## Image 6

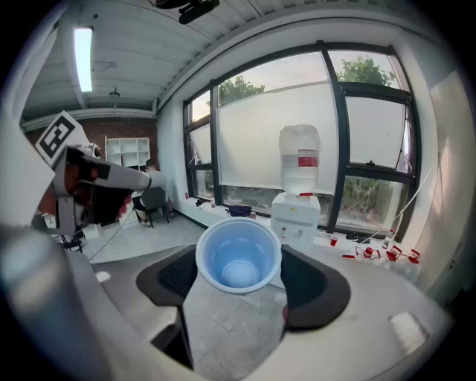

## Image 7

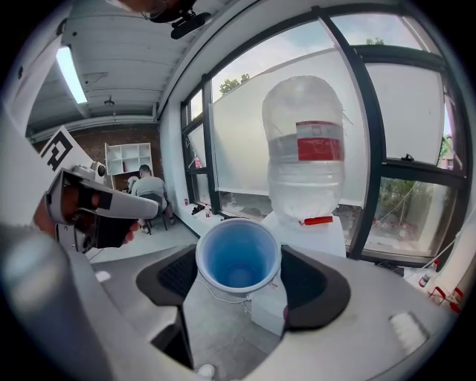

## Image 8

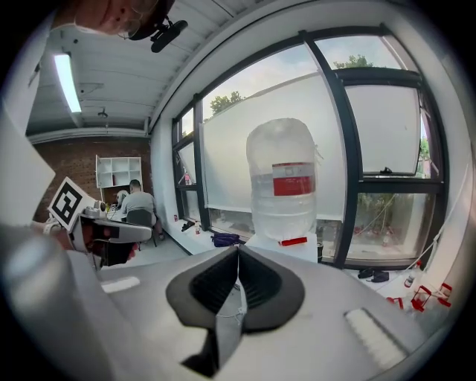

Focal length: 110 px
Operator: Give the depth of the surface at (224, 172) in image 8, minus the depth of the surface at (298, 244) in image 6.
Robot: 0.69 m.
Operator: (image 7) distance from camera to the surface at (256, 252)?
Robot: Approximately 0.10 m.
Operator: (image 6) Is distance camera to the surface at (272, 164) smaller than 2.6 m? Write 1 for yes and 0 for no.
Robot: 1
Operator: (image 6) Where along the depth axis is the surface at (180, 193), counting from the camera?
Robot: Approximately 2.28 m.
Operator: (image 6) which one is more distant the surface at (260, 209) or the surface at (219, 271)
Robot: The surface at (260, 209).
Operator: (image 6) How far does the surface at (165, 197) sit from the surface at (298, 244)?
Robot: Approximately 2.19 m.
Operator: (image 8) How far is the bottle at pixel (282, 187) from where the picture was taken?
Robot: Approximately 0.32 m.
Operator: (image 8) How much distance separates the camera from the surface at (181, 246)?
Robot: Approximately 1.74 m.
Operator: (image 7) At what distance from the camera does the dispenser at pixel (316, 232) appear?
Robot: Approximately 0.30 m.
